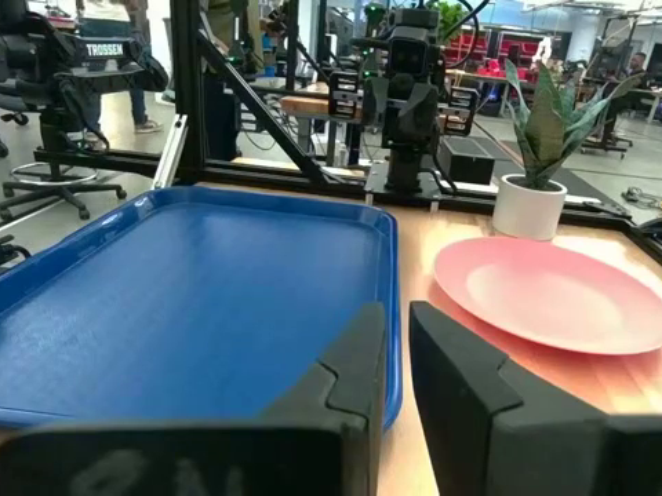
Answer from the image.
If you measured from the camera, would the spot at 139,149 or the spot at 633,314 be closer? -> the spot at 633,314
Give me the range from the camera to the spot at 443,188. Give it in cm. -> 77.3 cm
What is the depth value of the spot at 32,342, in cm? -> 36.3 cm
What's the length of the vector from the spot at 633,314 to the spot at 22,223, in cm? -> 322.9 cm
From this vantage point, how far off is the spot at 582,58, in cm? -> 448.3 cm
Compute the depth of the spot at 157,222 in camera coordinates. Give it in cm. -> 60.7 cm
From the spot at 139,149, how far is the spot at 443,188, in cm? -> 59.3 cm
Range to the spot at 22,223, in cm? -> 281.9 cm
